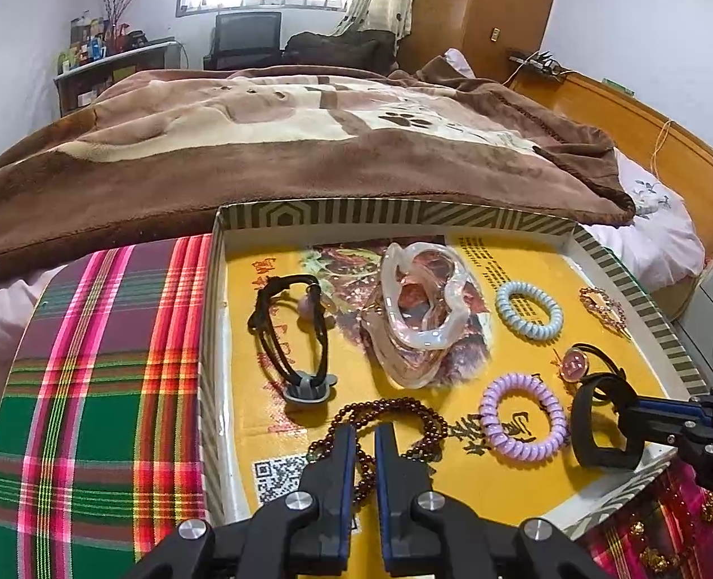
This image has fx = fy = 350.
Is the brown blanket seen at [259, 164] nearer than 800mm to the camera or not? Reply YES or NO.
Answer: YES
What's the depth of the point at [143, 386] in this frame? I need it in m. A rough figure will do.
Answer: Around 0.15m.
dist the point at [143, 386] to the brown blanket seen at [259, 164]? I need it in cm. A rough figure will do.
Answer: Somewhere around 38cm.
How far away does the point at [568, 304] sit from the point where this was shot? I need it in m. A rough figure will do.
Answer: The point at [568, 304] sits about 0.24m away.
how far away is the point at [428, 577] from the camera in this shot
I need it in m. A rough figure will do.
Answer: Looks like 0.10m.
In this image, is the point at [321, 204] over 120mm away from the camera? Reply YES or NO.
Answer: YES
